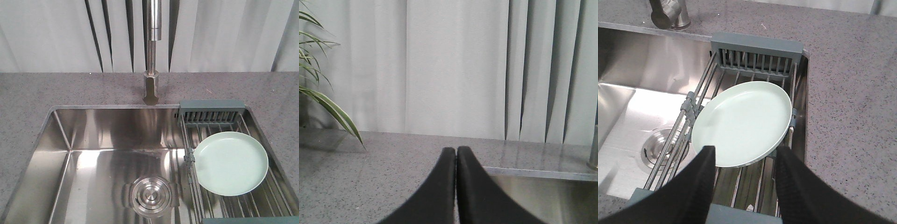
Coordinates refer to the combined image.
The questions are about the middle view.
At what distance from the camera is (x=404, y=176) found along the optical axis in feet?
1.335

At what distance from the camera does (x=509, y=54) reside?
588 mm

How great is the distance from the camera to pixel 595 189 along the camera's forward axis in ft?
1.483

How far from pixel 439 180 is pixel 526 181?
42.5 centimetres

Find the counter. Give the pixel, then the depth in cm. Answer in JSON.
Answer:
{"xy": [369, 163], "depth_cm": 44.7}

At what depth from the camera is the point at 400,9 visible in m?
0.575

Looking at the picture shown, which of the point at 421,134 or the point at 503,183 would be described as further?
the point at 421,134

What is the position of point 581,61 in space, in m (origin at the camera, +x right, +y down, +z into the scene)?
(0.347, -0.097, 0.576)

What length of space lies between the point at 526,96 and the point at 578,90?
0.128 meters

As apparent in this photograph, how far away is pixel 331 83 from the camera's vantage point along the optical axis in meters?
0.622

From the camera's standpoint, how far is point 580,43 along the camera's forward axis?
57.2 centimetres

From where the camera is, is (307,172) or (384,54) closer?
(307,172)

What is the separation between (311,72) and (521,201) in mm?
590

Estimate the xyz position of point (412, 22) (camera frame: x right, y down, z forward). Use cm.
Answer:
(-7.4, -19.5, 57.9)

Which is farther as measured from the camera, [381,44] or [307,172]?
[381,44]

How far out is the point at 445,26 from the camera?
57.9cm

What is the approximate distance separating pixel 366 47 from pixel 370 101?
142 millimetres

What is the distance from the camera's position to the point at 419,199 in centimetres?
7.3
